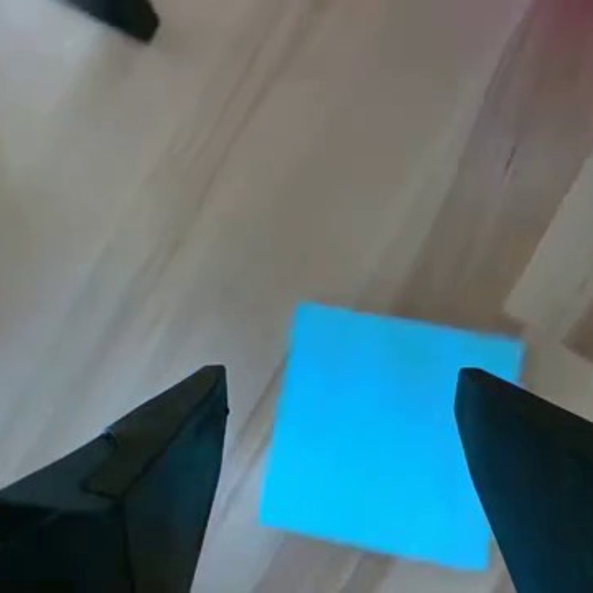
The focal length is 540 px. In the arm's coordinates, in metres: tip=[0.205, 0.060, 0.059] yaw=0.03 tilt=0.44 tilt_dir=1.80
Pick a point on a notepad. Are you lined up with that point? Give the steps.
Notepad: at (391, 430)
Where the gripper would land: (355, 377)
Gap right in the picture: about 0.011 m
Gap up in the picture: about -0.017 m
Picture right, in the arm's axes = (cos(yaw), sin(yaw)) = (cos(0.03), sin(0.03)) = (1.000, 0.030)
Picture up, in the arm's axes = (-sin(yaw), cos(yaw)) = (-0.030, 1.000)
Move = gap right * picture right + gap up * picture up = 0.011 * (1.000, 0.030) + (-0.017) * (-0.030, 1.000) = (0.012, -0.017) m
Goal = tip + move = (0.205, 0.060) + (0.012, -0.017) = (0.217, 0.043) m
Distance to move = sqrt(0.012^2 + (-0.017)^2) = 0.021 m
Lined up (within 0.02 m)? 0.021 >= 0.02, so no
